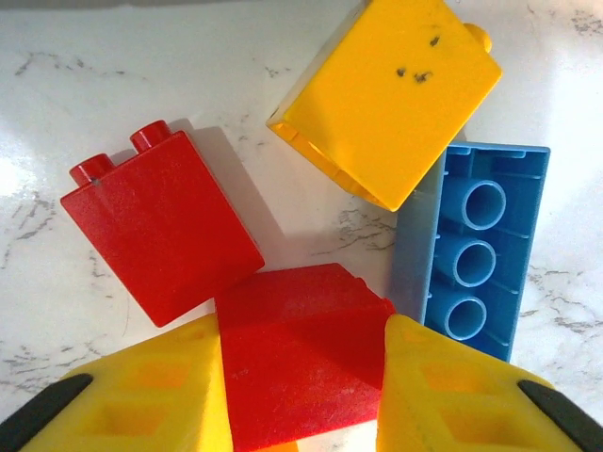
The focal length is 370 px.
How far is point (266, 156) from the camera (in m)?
0.10
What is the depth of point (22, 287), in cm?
9.7
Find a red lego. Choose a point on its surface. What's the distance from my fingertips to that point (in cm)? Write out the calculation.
Where the fingertips would meet: at (304, 339), depth ~ 9.5 cm
Red lego: at (297, 372), depth ~ 8.4 cm
Ahead = object depth - fingertip depth = 8.4 - 9.5 = -1.1 cm
Right of the fingertips ~ -0.2 cm
Down from the fingertips ~ 0.4 cm
Straight-line distance = sqrt(ahead**2 + right**2 + down**2) = sqrt((-1.1)**2 + (-0.2)**2 + 0.4**2) = 1.2 cm
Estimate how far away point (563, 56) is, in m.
0.12
